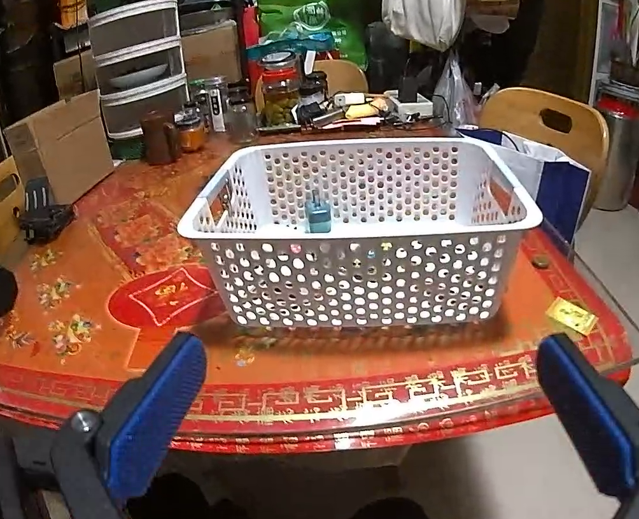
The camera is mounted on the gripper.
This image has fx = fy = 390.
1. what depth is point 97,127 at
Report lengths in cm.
Close to 76.5 cm.
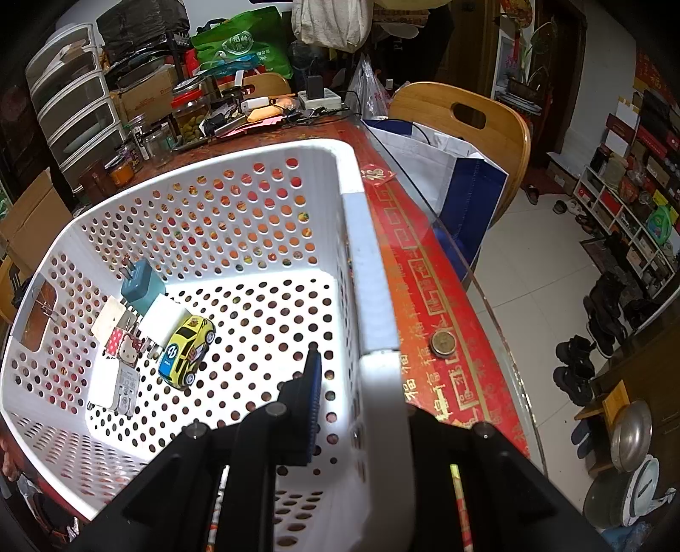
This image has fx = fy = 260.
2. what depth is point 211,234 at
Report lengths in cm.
Close to 20.4 cm.
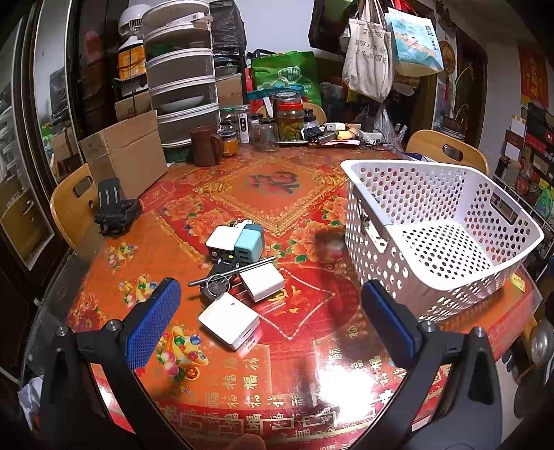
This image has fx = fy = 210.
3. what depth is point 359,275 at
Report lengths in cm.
Close to 24.7 cm.
